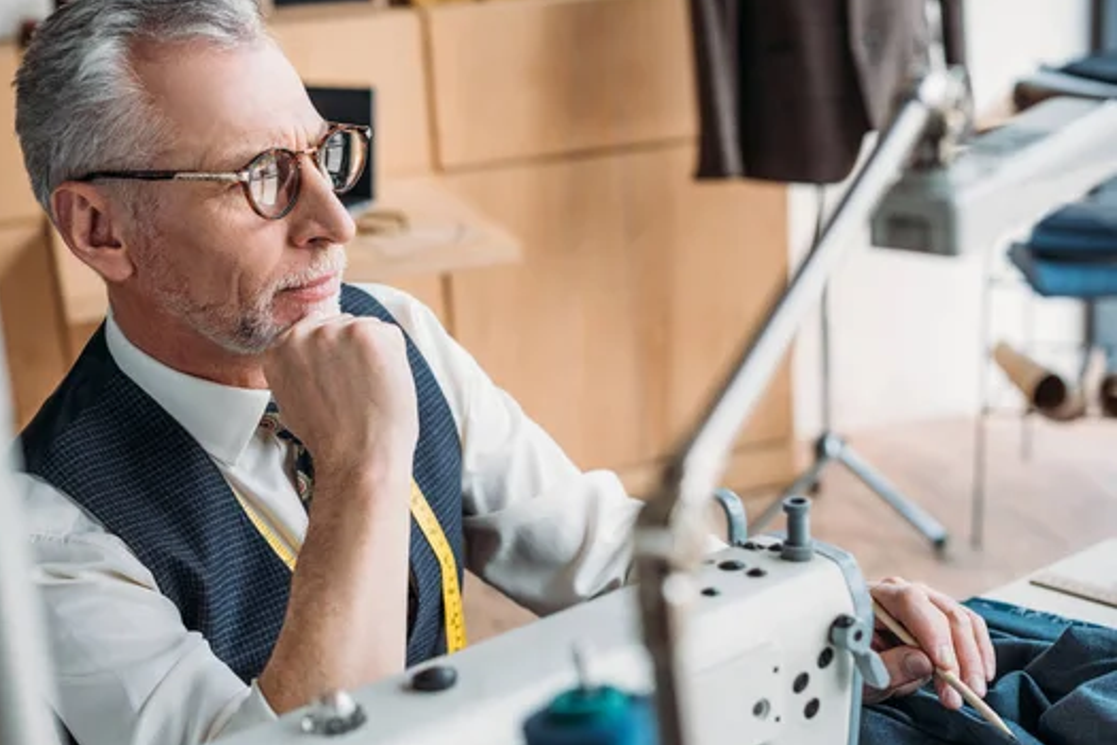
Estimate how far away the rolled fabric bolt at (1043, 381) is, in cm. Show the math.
Opposite edges: (991, 352), (1084, 408)
Real span ~ 20.4 cm
Span in the image = sqrt((1084 - 991)**2 + (408 - 352)**2) = 109 px
Focal length ~ 1680 px
Distance = focal length * real span / span in the image = 1680 * 20.4 / 109 = 314.4 cm
